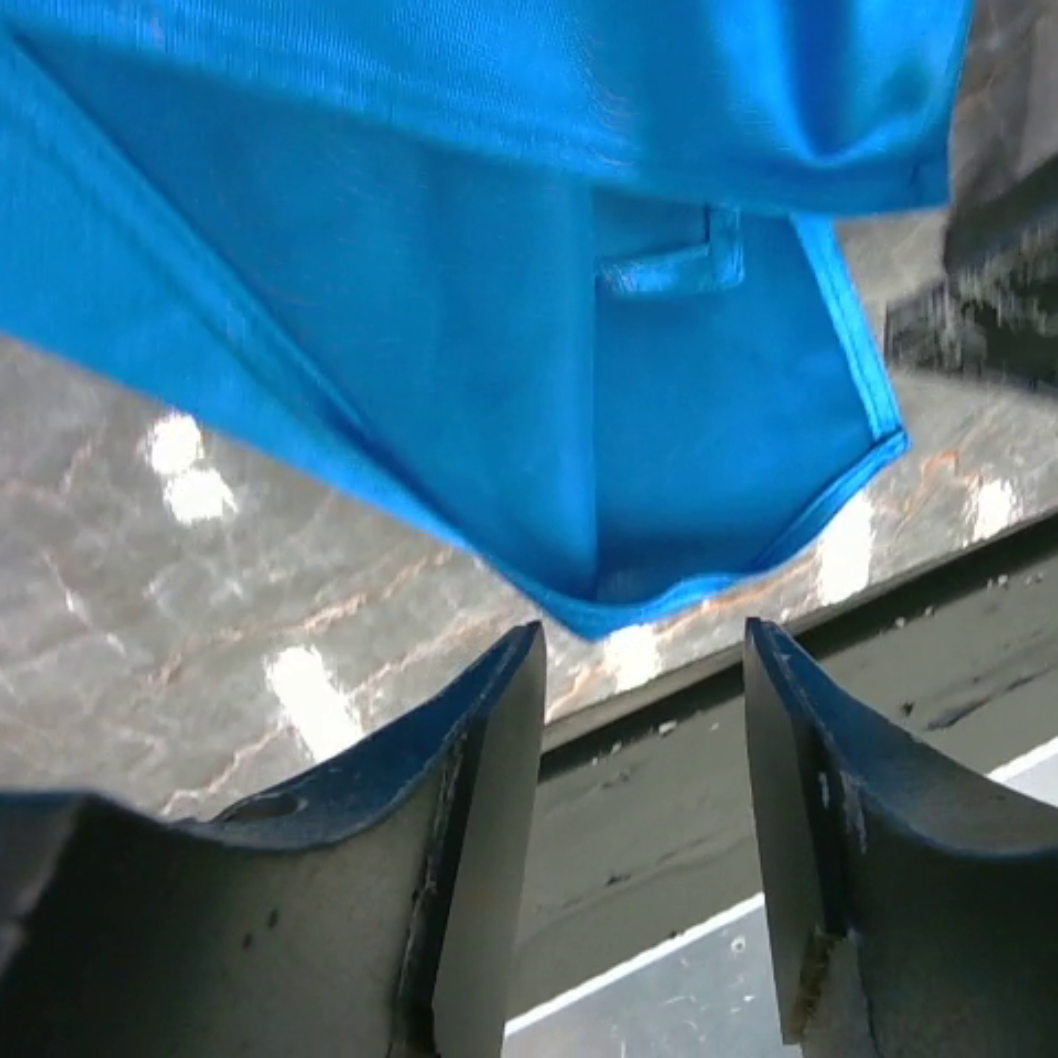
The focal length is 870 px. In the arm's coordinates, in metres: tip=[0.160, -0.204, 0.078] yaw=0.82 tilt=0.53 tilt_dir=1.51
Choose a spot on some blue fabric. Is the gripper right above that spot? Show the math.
Blue fabric: at (494, 263)
Going straight down, the gripper lands at: (534, 489)
Error right in the image ≈ -0.003 m
Error up in the image ≈ 0.049 m
Image right, in the arm's axes = (cos(yaw), sin(yaw)) = (cos(0.82), sin(0.82)) = (0.682, 0.731)
Image up, in the arm's axes = (-sin(yaw), cos(yaw)) = (-0.731, 0.682)
Move = error right × image right + error up × image up = -0.003 × (0.682, 0.731) + 0.049 × (-0.731, 0.682) = (-0.038, 0.031) m
New position = tip + move = (0.160, -0.204) + (-0.038, 0.031) = (0.122, -0.173) m
Length of the move = √((-0.038)² + 0.031²) = 0.049 m
Lined up (within 0.02 m)? 0.049 ≥ 0.02, so no
